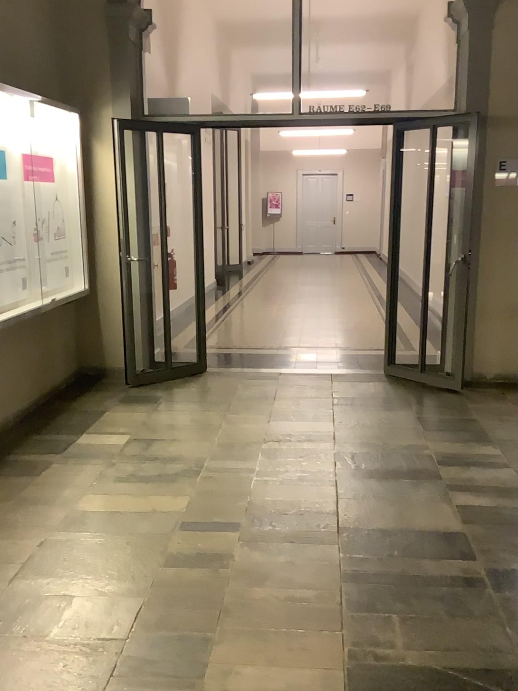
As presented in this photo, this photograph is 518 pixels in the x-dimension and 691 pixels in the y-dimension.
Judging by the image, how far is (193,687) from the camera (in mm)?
2364

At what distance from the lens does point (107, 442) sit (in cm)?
479

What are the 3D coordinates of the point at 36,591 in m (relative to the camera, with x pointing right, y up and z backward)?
(-0.88, -0.97, -2.95)

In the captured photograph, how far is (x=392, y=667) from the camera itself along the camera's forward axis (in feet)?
8.08

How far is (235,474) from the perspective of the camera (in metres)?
4.23

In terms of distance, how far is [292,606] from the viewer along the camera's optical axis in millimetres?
2854

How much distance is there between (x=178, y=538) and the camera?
3.44 meters

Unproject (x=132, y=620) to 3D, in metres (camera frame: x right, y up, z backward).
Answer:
(-0.46, -1.01, -2.75)

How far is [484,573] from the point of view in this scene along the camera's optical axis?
307 centimetres

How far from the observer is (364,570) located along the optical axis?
123 inches

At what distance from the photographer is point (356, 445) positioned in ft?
15.3

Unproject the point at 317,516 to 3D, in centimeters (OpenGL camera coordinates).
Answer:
(29, -84, -366)
